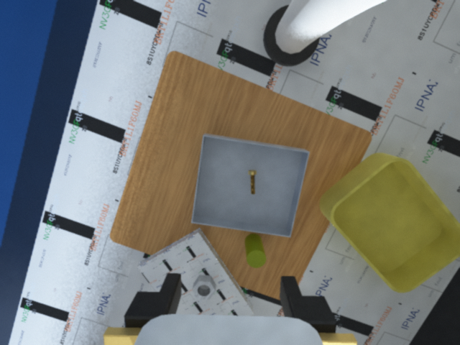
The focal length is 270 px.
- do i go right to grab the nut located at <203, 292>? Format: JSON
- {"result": false}
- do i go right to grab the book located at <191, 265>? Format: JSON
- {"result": false}
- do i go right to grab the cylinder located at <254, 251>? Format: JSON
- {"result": true}
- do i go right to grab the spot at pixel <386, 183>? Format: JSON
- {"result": true}
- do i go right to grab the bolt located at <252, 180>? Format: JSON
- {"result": true}
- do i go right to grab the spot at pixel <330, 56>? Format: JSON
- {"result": true}
